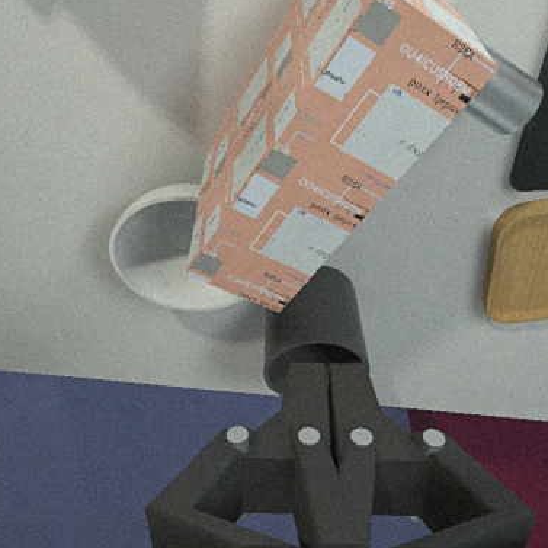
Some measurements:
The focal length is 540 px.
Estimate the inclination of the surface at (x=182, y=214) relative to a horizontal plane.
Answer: 0°
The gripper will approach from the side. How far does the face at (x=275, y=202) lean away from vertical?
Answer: 90°
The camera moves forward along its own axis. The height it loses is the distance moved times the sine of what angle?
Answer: 46°
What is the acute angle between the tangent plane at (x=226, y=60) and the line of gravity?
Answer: 90°
